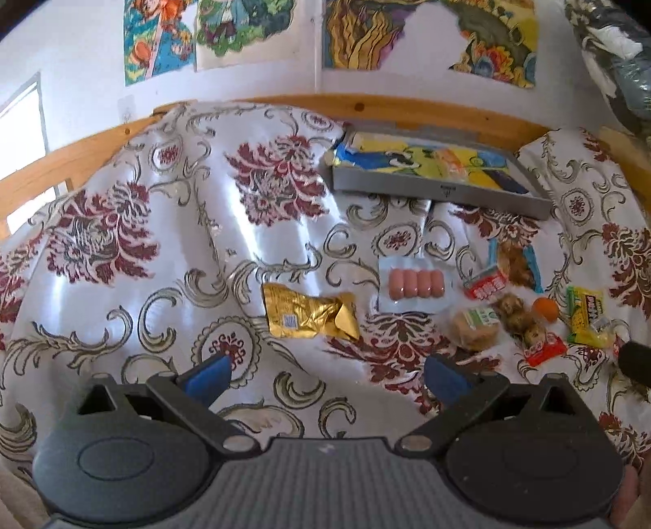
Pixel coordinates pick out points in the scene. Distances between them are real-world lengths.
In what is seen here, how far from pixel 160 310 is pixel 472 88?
0.760 metres

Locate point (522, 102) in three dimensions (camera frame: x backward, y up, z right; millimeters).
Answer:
(-540, 453, 487)

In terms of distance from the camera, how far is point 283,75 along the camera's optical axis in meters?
0.577

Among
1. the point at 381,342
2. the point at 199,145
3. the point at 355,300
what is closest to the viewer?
the point at 381,342

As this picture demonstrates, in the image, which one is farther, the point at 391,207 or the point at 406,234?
the point at 391,207

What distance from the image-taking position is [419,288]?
12.81 inches

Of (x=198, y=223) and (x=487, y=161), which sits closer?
(x=198, y=223)

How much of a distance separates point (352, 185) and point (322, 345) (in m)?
0.262

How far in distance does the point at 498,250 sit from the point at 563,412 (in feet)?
1.147

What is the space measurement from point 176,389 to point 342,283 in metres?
0.277

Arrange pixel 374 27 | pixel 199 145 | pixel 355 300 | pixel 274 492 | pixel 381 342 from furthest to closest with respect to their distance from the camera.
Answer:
1. pixel 374 27
2. pixel 199 145
3. pixel 355 300
4. pixel 381 342
5. pixel 274 492

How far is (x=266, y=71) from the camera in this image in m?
0.571

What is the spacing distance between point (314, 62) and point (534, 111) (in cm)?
56.5

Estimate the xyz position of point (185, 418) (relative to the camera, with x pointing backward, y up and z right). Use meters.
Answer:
(-0.067, -0.035, -0.037)

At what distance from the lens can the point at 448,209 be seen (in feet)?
1.323

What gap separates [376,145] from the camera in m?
0.579

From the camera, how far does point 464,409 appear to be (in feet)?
0.229

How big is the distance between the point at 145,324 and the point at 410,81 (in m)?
0.697

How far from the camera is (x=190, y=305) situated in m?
0.287

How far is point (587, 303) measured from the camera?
28.2 centimetres

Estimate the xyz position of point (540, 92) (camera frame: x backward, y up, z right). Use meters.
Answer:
(-0.510, 0.487, 0.541)

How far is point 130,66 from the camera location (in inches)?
21.23

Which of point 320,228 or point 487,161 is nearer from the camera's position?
point 320,228
